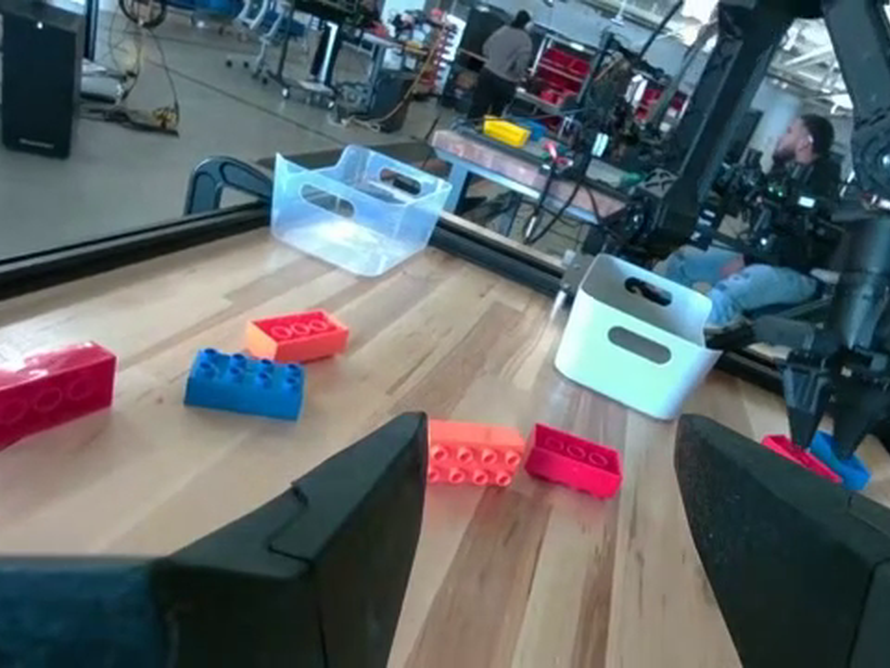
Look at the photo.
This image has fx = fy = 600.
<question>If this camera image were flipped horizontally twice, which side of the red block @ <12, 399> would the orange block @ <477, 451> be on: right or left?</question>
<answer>Right.</answer>
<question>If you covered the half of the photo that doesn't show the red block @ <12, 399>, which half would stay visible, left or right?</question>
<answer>Left.</answer>
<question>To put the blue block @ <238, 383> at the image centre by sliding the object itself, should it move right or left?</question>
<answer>Right.</answer>
